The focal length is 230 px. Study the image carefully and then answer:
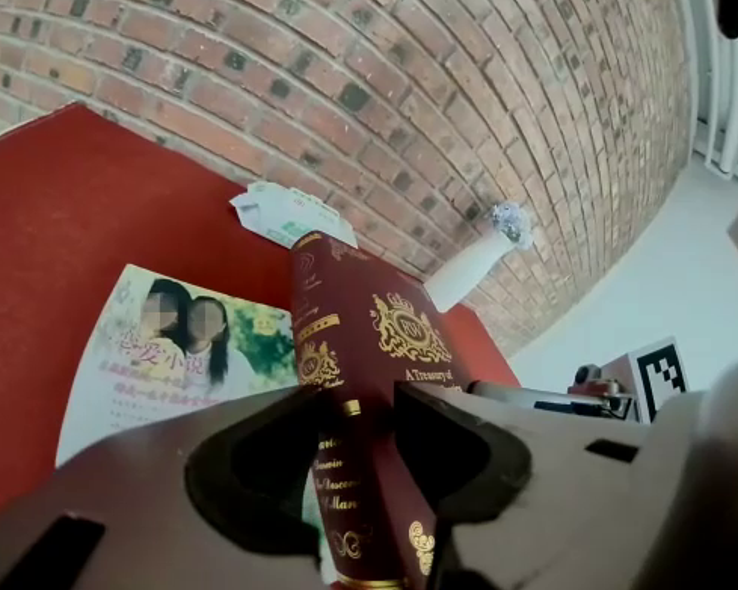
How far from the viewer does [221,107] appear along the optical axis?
0.805ft

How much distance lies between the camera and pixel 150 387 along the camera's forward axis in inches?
3.72

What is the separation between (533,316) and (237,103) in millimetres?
1428

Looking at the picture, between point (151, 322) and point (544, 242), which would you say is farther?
point (544, 242)

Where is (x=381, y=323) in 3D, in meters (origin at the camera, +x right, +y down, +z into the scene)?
(0.007, 0.017, 0.135)

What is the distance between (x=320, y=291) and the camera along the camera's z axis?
0.422 ft

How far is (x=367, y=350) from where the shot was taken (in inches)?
4.65

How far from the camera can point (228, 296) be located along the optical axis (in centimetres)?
17.3

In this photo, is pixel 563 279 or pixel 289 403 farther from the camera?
pixel 563 279

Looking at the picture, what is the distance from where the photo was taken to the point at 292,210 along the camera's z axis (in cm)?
28.4

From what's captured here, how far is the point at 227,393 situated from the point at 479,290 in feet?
2.633

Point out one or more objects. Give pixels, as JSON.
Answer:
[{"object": "brick wall", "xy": [396, 44]}]

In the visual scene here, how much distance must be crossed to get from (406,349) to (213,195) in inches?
12.93

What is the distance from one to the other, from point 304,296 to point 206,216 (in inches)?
8.46

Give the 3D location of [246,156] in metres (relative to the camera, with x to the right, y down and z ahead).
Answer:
(-0.206, -0.234, 0.313)

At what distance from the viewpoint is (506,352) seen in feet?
4.472

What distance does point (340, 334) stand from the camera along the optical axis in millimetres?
117

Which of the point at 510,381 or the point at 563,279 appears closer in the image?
the point at 510,381
